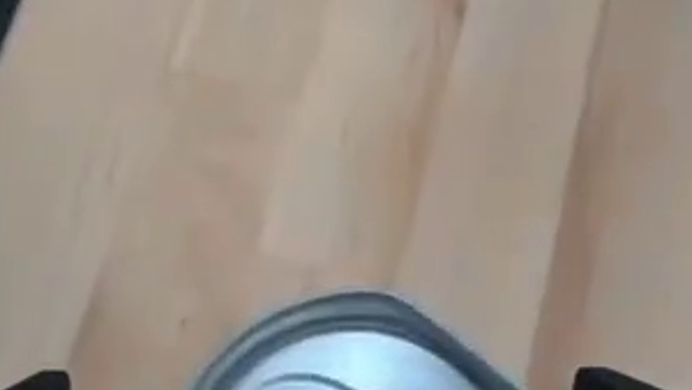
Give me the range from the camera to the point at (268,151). 24.1 cm
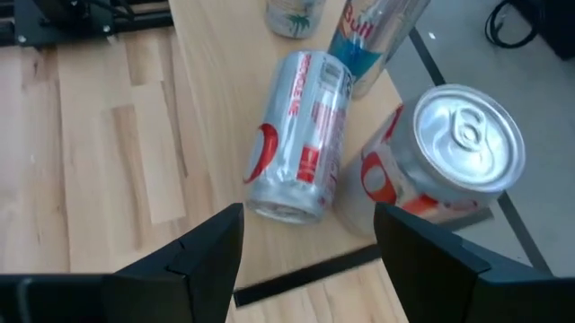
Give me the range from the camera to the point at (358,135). 26.8 cm
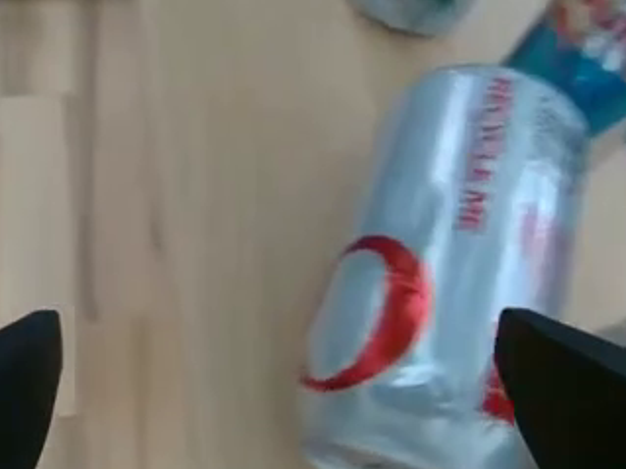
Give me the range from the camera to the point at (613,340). 17.6 cm
